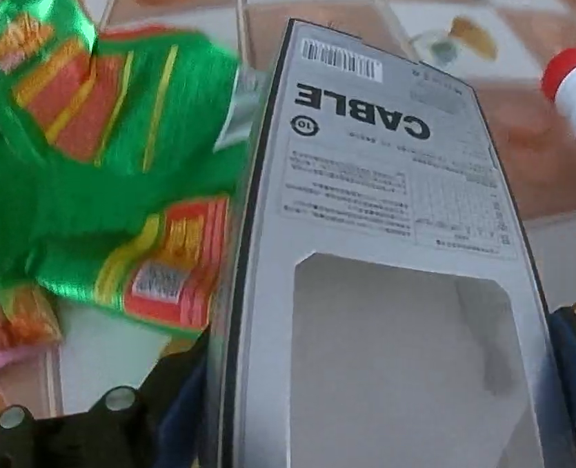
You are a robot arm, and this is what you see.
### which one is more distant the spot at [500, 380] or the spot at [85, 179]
the spot at [85, 179]

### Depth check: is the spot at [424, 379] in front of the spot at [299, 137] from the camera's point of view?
yes

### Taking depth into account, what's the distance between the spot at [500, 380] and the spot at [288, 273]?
0.053 meters

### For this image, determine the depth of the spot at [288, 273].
0.089 meters

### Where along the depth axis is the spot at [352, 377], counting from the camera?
0.081 meters

